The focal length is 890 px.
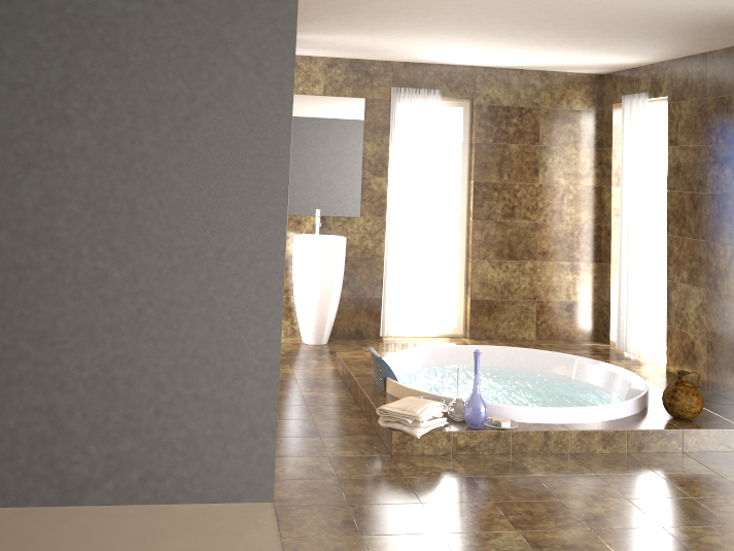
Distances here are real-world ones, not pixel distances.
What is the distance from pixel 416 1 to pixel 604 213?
4.06 metres

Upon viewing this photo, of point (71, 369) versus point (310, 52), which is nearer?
point (71, 369)

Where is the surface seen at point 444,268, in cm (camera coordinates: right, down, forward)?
(93, -10, 1098)

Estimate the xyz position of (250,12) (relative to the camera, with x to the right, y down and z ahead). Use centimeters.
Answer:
(-55, -121, 401)

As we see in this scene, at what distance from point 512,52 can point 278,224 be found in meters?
3.66

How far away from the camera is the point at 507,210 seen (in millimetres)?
8347

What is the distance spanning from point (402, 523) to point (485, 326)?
4.44 m

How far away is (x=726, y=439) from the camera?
539cm

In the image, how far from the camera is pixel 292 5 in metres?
4.05

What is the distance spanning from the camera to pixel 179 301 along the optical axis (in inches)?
163

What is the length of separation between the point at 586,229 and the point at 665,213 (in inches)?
28.8

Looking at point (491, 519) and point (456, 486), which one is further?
point (456, 486)

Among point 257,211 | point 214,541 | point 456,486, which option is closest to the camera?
point 214,541

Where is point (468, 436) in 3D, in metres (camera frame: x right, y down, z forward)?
(0.55, 0.84, 5.11)

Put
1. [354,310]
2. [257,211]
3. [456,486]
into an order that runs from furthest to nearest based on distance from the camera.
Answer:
1. [354,310]
2. [456,486]
3. [257,211]

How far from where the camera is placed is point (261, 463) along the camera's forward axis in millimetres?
4287

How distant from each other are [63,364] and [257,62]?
158 centimetres

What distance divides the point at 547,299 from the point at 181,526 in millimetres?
5193

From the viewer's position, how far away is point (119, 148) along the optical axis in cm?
399

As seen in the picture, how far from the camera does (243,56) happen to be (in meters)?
4.04

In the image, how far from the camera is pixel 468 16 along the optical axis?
18.1 ft

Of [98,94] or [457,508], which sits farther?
[457,508]

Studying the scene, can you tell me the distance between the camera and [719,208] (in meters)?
6.60
